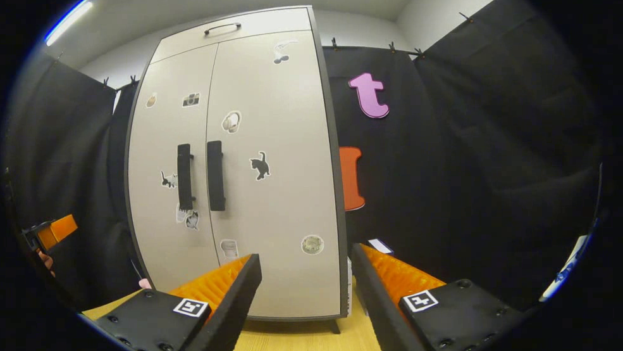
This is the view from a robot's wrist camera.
Question: Please compare the point at x=155, y=65 and the point at x=461, y=112 and say which is nearer to the camera.
Answer: point at x=155, y=65

Question: How far from the camera would you say the point at x=406, y=184 is? Report lengths in cm.
Answer: 91.2

Question: which one is more distant the point at x=336, y=111 or the point at x=168, y=279
Answer: point at x=336, y=111

Question: So how far away from us is the point at x=322, y=307 in this picture? Report lengths in cm.
Answer: 38.0

Question: Tell me the distance from the camera to the point at x=138, y=135. Report lengths in cm.
Answer: 36.9

